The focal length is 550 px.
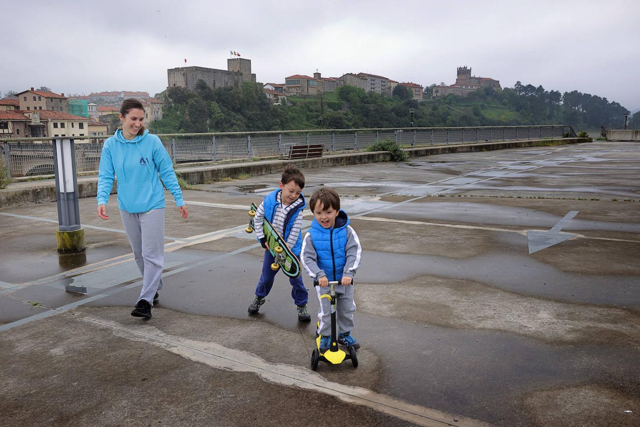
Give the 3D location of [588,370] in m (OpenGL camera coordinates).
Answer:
(1.71, -1.00, -3.48)

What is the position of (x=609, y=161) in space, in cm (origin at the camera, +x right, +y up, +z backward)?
(1198, 215, -2259)

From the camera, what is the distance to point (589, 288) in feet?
16.9

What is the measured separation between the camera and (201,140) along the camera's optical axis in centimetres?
1742

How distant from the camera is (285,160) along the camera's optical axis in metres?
18.9

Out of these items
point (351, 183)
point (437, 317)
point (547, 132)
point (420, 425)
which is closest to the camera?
point (420, 425)

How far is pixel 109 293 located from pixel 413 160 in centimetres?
1987

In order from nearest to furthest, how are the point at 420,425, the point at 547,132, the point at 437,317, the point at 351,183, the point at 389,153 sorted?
1. the point at 420,425
2. the point at 437,317
3. the point at 351,183
4. the point at 389,153
5. the point at 547,132

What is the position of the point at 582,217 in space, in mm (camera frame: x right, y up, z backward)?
(4237, -65, -8812)

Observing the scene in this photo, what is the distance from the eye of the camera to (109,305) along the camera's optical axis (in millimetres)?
4840

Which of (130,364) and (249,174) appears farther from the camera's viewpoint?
(249,174)

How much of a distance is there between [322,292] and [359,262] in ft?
1.07

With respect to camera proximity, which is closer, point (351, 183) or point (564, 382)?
point (564, 382)

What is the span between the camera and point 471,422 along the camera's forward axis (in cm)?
289

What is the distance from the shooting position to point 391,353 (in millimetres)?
3795

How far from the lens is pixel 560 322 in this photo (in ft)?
14.1

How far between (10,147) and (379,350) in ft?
39.5

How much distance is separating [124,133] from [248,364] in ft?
7.24

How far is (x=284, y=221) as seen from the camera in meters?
4.20

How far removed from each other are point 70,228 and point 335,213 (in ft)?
14.6

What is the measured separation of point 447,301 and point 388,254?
179cm

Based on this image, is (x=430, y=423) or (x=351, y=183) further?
(x=351, y=183)

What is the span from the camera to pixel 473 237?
7.39m
